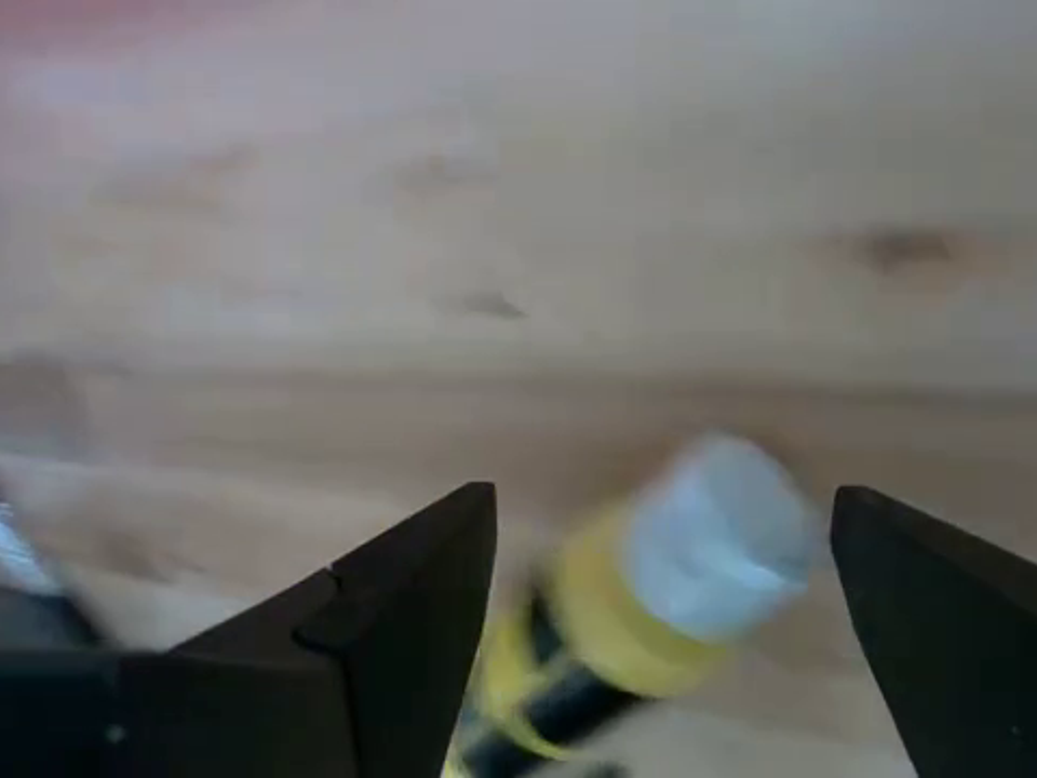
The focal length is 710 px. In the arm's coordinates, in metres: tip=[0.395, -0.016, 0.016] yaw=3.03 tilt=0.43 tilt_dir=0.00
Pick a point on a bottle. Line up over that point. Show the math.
Bottle: at (640, 627)
Spot straight below the gripper: (715, 445)
Gap right in the image: about -0.003 m
Gap up in the image: about -0.020 m
Image right, in the arm's axes = (cos(yaw), sin(yaw)) = (cos(3.03), sin(3.03)) = (-0.994, 0.111)
Image up, in the arm's axes = (-sin(yaw), cos(yaw)) = (-0.111, -0.994)
Move = gap right * image right + gap up * image up = -0.003 * (-0.994, 0.111) + (-0.020) * (-0.111, -0.994) = (0.005, 0.020) m
Goal = tip + move = (0.395, -0.016) + (0.005, 0.020) = (0.400, 0.004) m
Distance to move = sqrt(0.005^2 + 0.020^2) = 0.021 m
Lined up before moving (within 0.02 m)? 0.021 >= 0.02, so no
